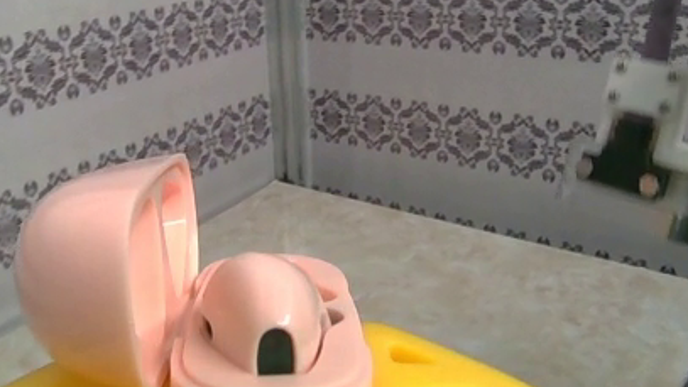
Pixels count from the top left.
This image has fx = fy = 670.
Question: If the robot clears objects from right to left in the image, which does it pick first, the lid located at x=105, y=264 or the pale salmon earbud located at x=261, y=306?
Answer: the pale salmon earbud

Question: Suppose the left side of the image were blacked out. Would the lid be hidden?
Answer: yes

